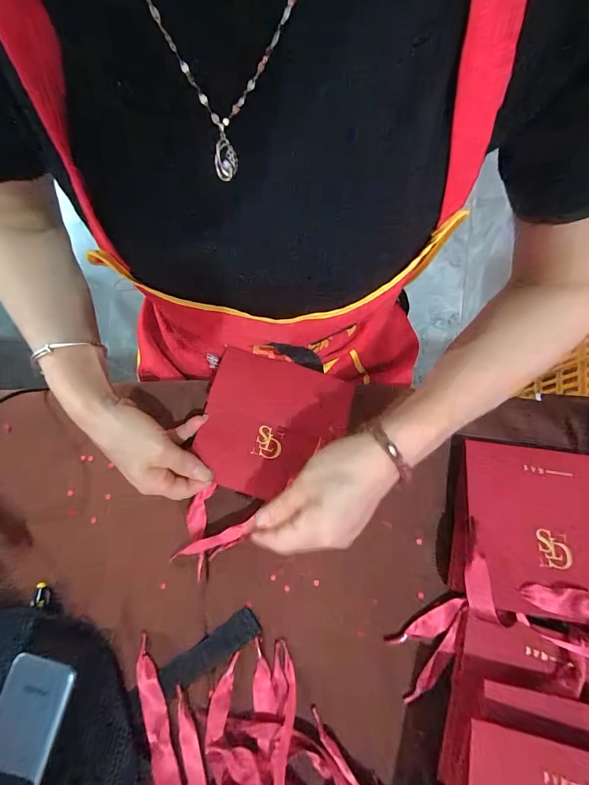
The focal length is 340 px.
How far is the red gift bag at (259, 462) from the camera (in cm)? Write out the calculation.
Edges: (275, 354), (201, 577)
Real size ≈ 23.2 cm
Apparent size = sqrt((275 - 201)^2 + (577 - 354)^2) = 235 px
Depth = focal length * real size / apparent size = 340 * 23.2 / 235 = 33.6 cm
